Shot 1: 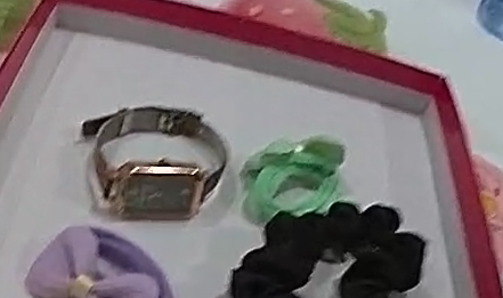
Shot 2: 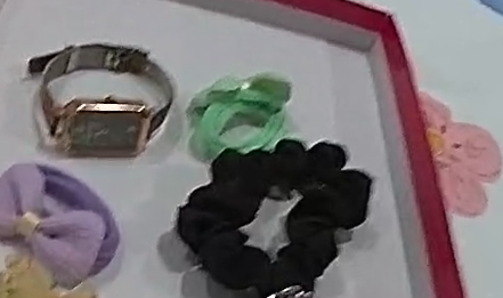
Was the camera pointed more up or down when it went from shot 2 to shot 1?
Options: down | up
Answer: up
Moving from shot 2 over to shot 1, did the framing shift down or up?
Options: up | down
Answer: up
